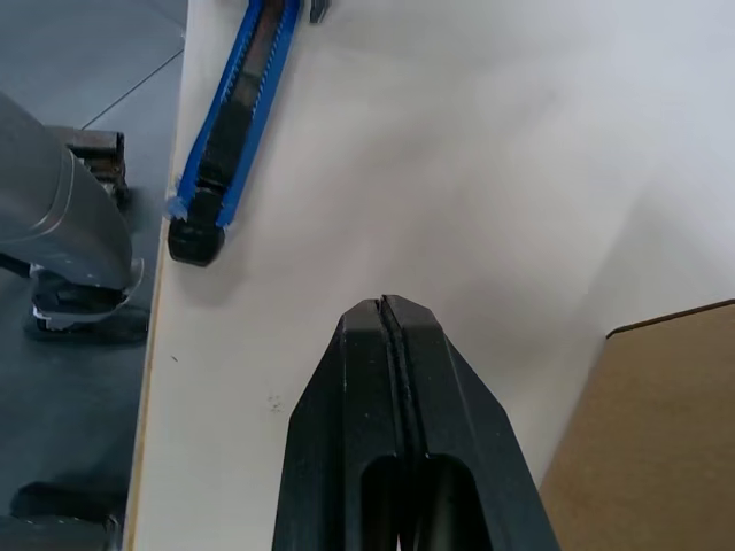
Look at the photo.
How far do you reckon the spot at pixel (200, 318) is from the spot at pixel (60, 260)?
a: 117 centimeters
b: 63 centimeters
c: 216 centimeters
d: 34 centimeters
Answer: d
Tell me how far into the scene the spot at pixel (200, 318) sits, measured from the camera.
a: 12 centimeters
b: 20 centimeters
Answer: a
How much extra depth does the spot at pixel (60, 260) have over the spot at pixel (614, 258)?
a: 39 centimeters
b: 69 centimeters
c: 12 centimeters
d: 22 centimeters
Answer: d
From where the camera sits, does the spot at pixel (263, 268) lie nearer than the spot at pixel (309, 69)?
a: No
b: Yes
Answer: b
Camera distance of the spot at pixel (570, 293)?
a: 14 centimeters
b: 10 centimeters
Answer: a
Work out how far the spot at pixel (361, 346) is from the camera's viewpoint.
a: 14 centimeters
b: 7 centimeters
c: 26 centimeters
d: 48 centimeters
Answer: b
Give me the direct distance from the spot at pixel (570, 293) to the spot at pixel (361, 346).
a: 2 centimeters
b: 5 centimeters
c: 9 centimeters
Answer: c
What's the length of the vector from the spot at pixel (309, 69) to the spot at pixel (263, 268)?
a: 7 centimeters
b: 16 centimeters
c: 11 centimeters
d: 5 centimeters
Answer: a
